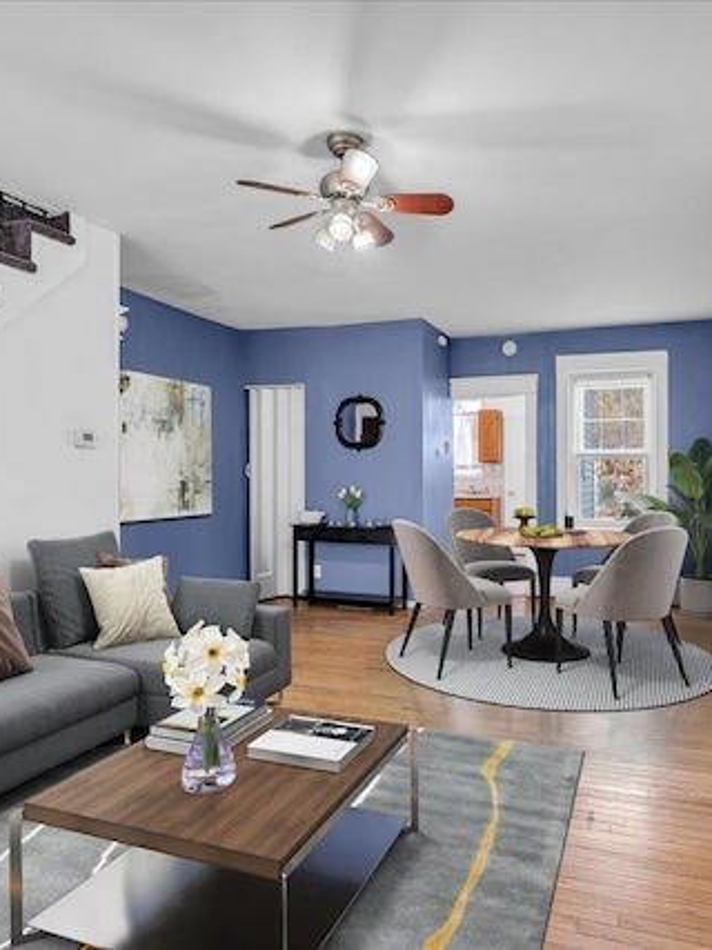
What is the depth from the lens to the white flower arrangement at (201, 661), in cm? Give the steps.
Edge pixels: (201, 621), (201, 712)
Physical span across the view ≈ 23.6 cm
Apparent span = 712 - 621 = 91 px
Focal length ≈ 680 px
Depth = focal length × physical span / apparent span = 680 × 23.6 / 91 = 176.4 cm
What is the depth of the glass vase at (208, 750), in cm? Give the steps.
Edge pixels: (208, 707), (208, 793)
Physical span across the view ≈ 22.9 cm
Apparent span = 793 - 707 = 86 px
Depth = focal length × physical span / apparent span = 680 × 22.9 / 86 = 181.1 cm
